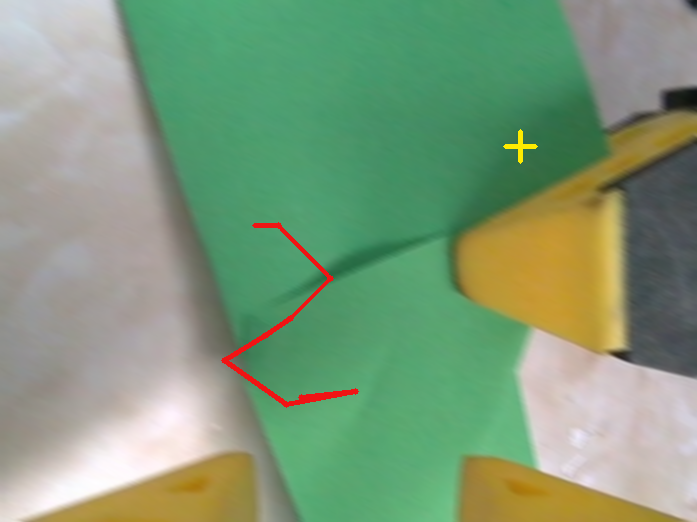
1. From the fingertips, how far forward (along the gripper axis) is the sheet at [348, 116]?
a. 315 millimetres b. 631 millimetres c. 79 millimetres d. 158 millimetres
c
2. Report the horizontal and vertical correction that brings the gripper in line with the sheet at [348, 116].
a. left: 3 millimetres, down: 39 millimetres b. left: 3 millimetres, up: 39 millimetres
b
